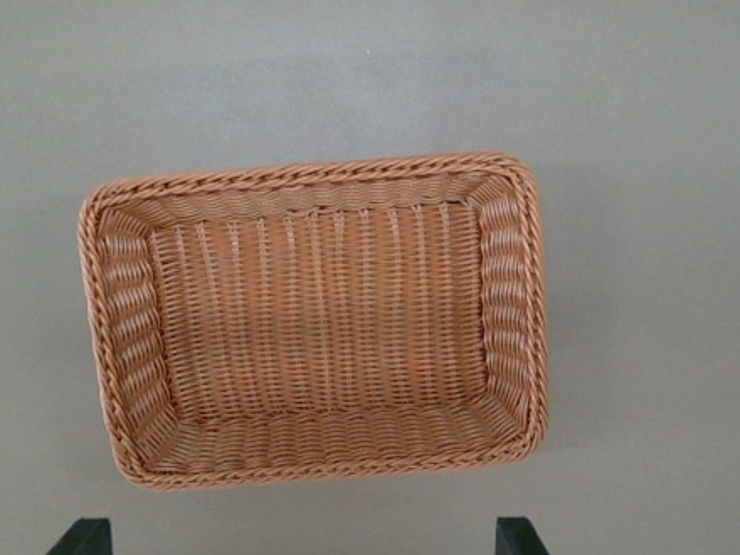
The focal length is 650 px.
The 3D distance between the point at (x=291, y=227) and the point at (x=320, y=434) comes to 0.173 metres.
Relative to the camera, the point at (x=407, y=515) sits at a depth of 0.580 metres.
Judging by eye, the point at (x=288, y=330) is 0.549 metres from the camera.
The point at (x=315, y=111) is at a depth of 0.528 metres.
The distance from the camera to the point at (x=320, y=434) comes out to 0.538 metres.
From the point at (x=315, y=111) to the point at (x=407, y=515) it is 0.359 metres.
The point at (x=411, y=338) lies at roughly 0.554 metres from the camera.
From the lens, the point at (x=256, y=500) is about 0.571 metres away.
